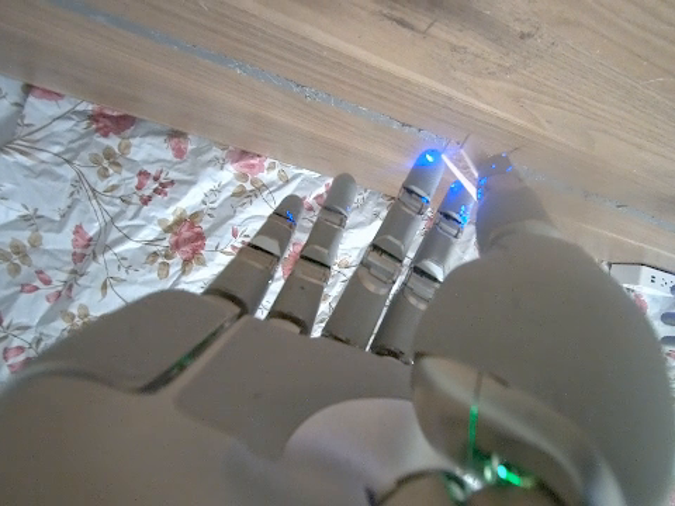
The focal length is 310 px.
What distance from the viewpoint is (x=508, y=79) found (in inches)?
7.98

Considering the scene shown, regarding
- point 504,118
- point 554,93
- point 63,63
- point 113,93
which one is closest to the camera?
point 554,93

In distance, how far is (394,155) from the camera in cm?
38.0

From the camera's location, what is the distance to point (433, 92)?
241mm

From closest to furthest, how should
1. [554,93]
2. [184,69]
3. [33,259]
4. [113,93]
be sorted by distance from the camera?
[554,93]
[184,69]
[113,93]
[33,259]

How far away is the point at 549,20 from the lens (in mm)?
154

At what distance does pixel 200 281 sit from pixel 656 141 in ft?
1.853

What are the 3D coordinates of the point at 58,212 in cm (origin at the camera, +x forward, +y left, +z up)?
(50.4, 38.5, 5.1)

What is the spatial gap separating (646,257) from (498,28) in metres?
0.615

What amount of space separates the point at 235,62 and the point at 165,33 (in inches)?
2.04

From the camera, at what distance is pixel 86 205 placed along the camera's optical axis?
508 mm

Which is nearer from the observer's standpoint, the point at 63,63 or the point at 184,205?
the point at 63,63

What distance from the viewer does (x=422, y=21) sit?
0.182 m

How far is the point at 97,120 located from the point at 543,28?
1.889 feet

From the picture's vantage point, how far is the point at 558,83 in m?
0.192

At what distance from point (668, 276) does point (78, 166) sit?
106.1cm

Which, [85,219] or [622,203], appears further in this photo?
[85,219]

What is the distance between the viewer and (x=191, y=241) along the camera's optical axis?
0.522m

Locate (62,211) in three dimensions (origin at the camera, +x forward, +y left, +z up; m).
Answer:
(0.505, 0.380, 0.053)

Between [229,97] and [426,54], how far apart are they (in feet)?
0.749

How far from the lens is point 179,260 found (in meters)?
0.519

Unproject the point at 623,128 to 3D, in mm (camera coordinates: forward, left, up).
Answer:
(211, -218, 88)
